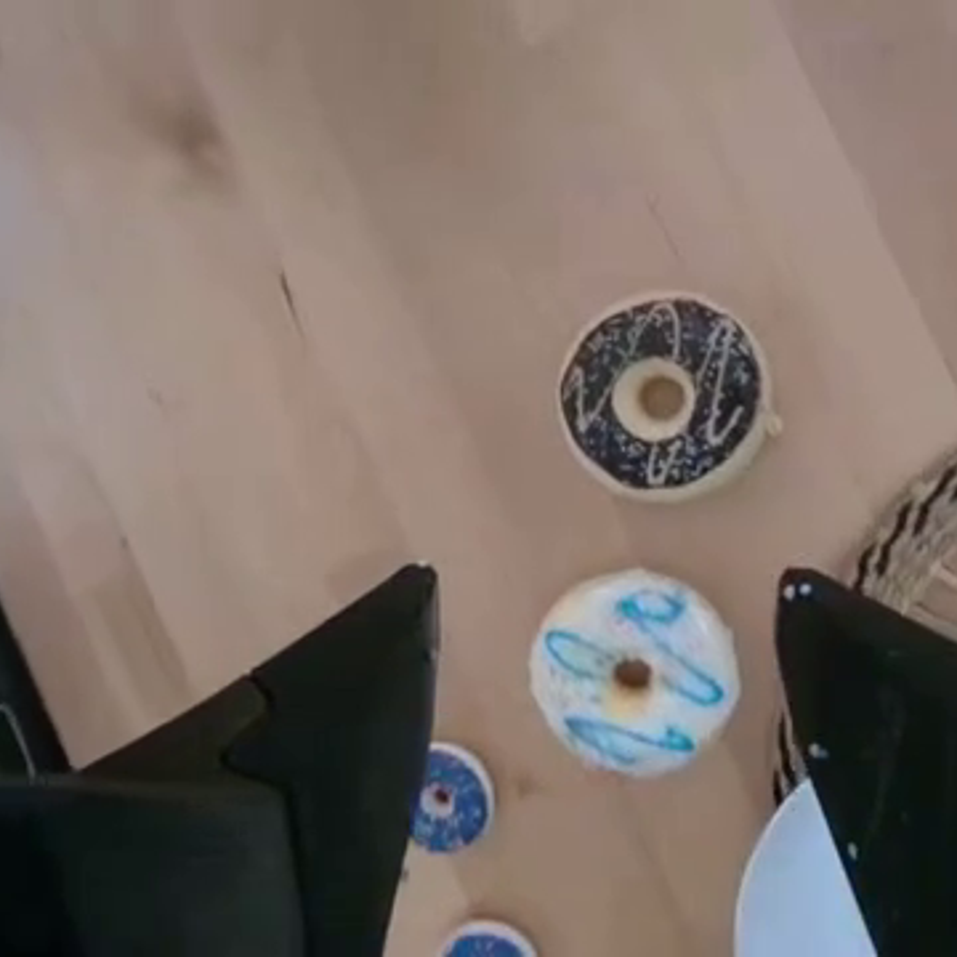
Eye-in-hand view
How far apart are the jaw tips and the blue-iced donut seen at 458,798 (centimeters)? 29.9 centimeters
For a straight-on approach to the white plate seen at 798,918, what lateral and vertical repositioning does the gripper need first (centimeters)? 9.1 centimeters to the right, then 22.3 centimeters down
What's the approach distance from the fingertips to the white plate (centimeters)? 15.5 centimeters
